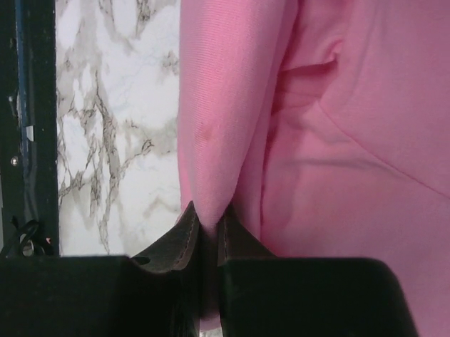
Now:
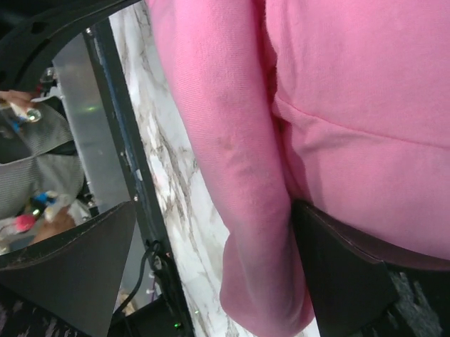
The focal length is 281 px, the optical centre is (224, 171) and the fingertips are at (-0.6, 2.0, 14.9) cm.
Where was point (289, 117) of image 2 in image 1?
[323, 128]
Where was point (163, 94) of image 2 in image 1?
[124, 51]
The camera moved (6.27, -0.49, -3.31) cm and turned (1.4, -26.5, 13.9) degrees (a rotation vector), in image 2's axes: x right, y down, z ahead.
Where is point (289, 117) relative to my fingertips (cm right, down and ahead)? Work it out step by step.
In image 1: (323, 128)
Lens distortion: small
With the camera's turn undone = (323, 128) rotated by (-1.4, 26.5, -13.9) degrees = (491, 73)
Parallax in x = 491 − 289 = 202 px
Pixels from centre = 491 − 224 = 267 px
Depth = (focal length × move right − pixels from centre × move ahead) ÷ parallax = (281 × 6.27 − 267 × (-3.31)) ÷ 202 = (1761.87 − (-883.77)) ÷ 202 = 2645.64 ÷ 202 = 13.1 cm
Right of the camera = (x − centre x) × depth ÷ focal length = (289 − 224) × 13.1 ÷ 281 = 3.0 cm
Down from the camera = (y − centre y) × depth ÷ focal length = (117 − 171) × 13.1 ÷ 281 = -2.5 cm
Offset = (right, down, depth) − fingertips = (3.0, -2.5, 13.1) − (-0.6, 2.0, 14.9) = (3.6, -4.5, -1.8) cm
Between the fingers? no
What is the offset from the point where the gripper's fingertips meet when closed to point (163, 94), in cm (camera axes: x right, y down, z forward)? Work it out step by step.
In image 1: (124, 51)
Lens distortion: small
With the camera's turn undone = (124, 51) rotated by (-1.4, 26.5, -13.9) degrees = (234, 77)
Parallax in x = 234 − 163 = 71 px
Pixels from centre = 234 − 224 = 10 px
Depth = (focal length × move right − pixels from centre × move ahead) ÷ parallax = (281 × 6.27 − 10 × (-3.31)) ÷ 71 = (1761.87 − (-33.1)) ÷ 71 = 1794.97 ÷ 71 = 25.3 cm
Right of the camera = (x − centre x) × depth ÷ focal length = (163 − 224) × 25.3 ÷ 281 = -5.5 cm
Down from the camera = (y − centre y) × depth ÷ focal length = (94 − 171) × 25.3 ÷ 281 = -6.9 cm
Offset = (right, down, depth) − fingertips = (-5.5, -6.9, 25.3) − (-0.6, 2.0, 14.9) = (-4.9, -8.9, 10.4) cm
Between the fingers? no
